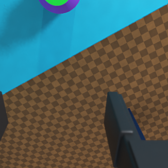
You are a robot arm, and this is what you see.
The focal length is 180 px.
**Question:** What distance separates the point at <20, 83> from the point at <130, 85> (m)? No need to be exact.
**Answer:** 1.2 meters

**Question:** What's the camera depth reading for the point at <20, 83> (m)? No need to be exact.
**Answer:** 0.4 meters

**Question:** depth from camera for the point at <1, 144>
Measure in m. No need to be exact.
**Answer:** 1.7 meters

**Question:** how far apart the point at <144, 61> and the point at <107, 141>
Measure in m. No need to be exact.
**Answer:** 0.9 meters

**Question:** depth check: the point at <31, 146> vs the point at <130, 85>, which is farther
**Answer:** the point at <31, 146>

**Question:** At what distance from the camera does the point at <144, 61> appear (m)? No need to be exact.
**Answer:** 1.4 meters

